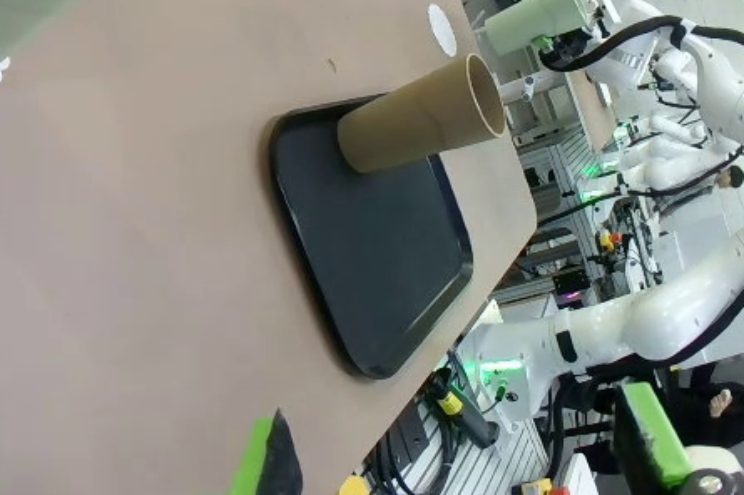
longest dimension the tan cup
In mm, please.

It comes to about 171 mm.

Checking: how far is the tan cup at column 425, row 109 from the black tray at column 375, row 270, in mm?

Approximately 174 mm.

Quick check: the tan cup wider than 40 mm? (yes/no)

yes

